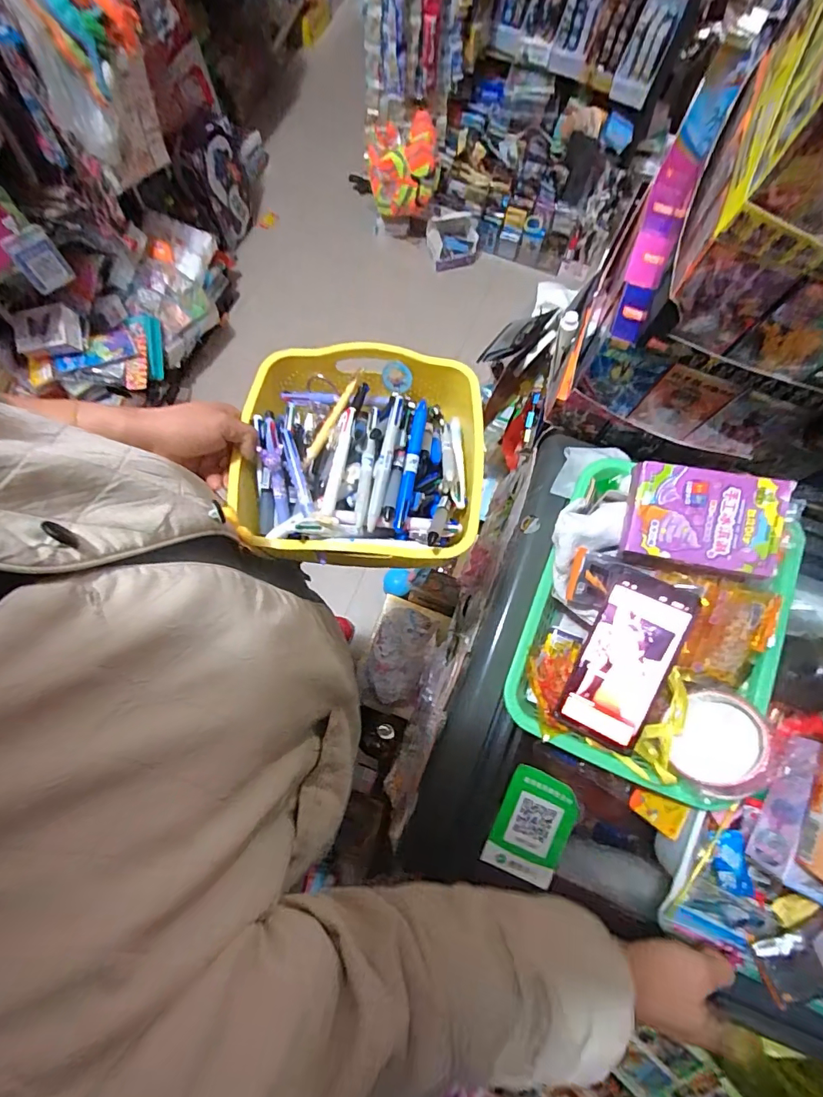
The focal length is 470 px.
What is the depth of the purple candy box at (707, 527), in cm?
44.7
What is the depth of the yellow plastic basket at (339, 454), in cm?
47.7
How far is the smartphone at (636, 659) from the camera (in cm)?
45.8
